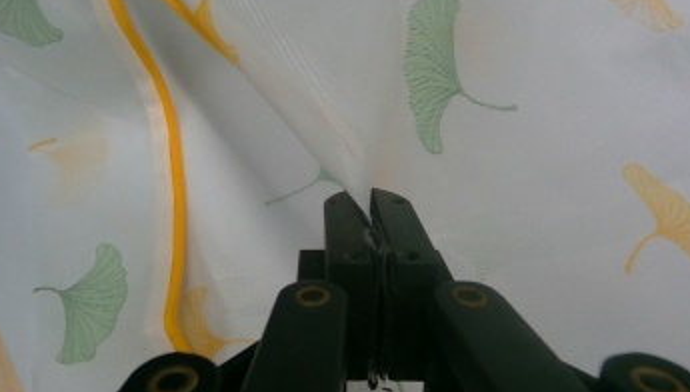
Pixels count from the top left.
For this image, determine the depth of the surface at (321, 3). Somewhere near 9.1 inches.
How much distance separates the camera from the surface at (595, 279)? I'd say 7.5 inches.
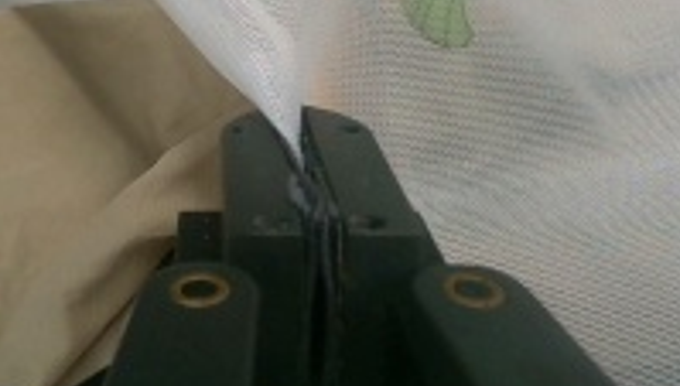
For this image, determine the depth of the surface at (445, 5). Somewhere near 8.7 inches.
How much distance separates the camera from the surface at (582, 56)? I'd say 9.4 inches.
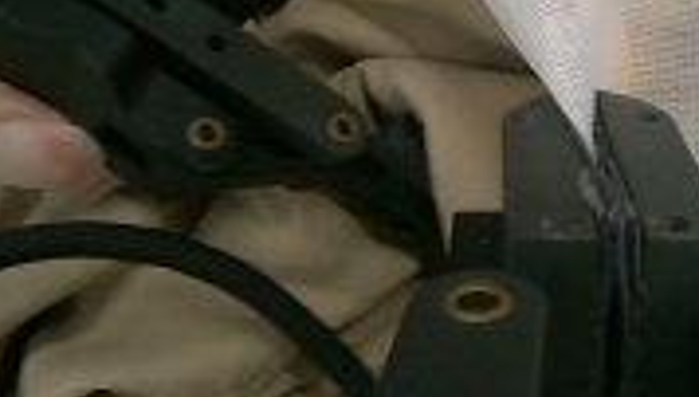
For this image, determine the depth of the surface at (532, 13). Somewhere near 4.7 inches.
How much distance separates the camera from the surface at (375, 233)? I'd say 5.9 inches.
